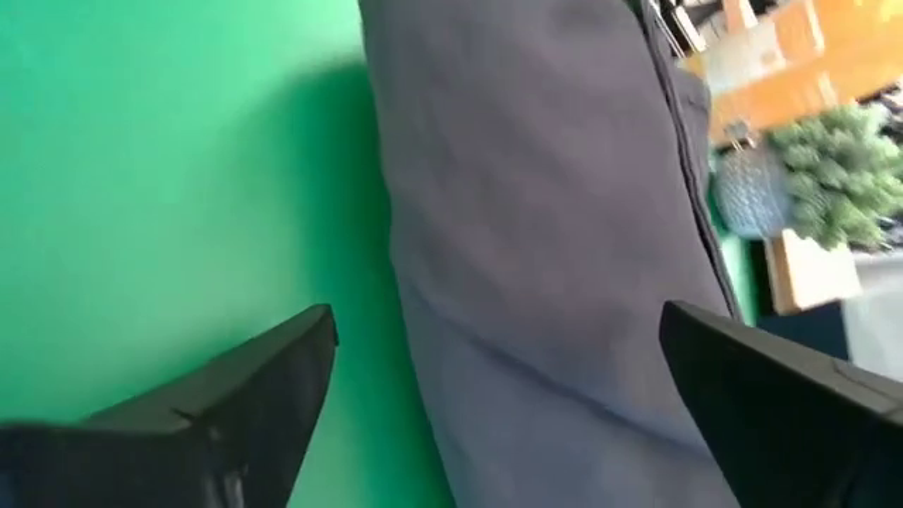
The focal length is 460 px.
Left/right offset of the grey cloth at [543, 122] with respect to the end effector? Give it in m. Approximately 0.014 m right.
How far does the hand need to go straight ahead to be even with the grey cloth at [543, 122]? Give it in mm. 28 mm forward.
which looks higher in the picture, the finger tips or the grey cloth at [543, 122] In the picture, the grey cloth at [543, 122] appears higher than the finger tips.
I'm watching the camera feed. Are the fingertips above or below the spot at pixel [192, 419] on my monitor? The fingertips appear above the spot at pixel [192, 419] in the camera image.
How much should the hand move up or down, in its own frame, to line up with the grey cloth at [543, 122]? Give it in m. Move 0.046 m up.
